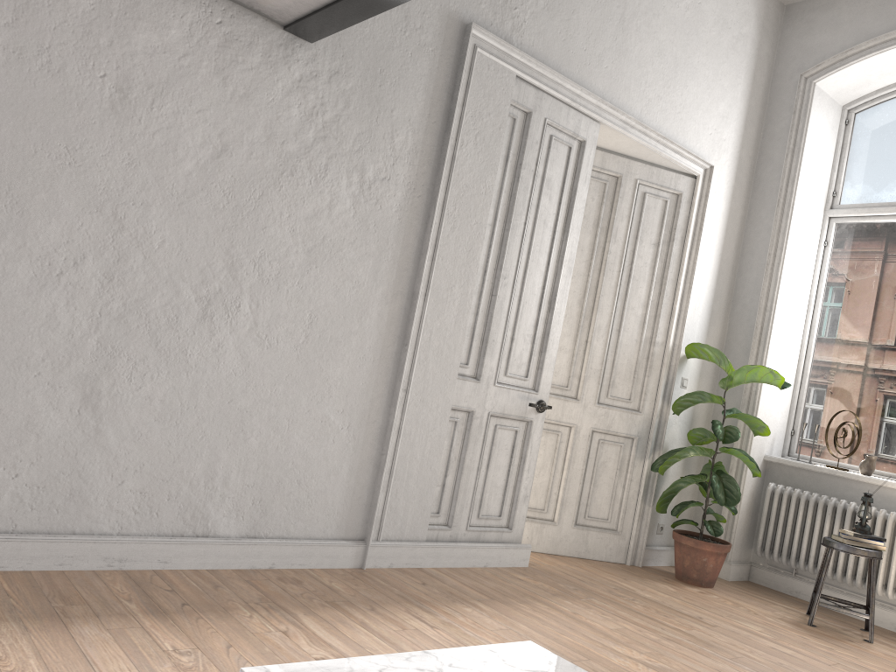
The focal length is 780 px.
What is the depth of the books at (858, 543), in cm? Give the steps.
Edges: (831, 537), (886, 548)
True size ≈ 34.8 cm
Apparent size = √((886 − 831)² + (548 − 537)²) = 56 px
Depth = focal length × true size / apparent size = 780 × 34.8 / 56 = 484.7 cm
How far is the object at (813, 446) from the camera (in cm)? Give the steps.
Edges: (818, 424), (809, 463)
True size ≈ 28.8 cm
Apparent size = √((818 − 809)² + (463 − 424)²) = 40 px
Depth = focal length × true size / apparent size = 780 × 28.8 / 40 = 561.6 cm
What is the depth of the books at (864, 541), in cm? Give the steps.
Edges: (838, 535), (886, 547)
True size ≈ 30.3 cm
Apparent size = √((886 − 838)² + (547 − 535)²) = 49 px
Depth = focal length × true size / apparent size = 780 × 30.3 / 49 = 482.3 cm
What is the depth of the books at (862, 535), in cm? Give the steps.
Edges: (838, 531), (886, 540)
True size ≈ 29.9 cm
Apparent size = √((886 − 838)² + (540 − 531)²) = 49 px
Depth = focal length × true size / apparent size = 780 × 29.9 / 49 = 476.0 cm
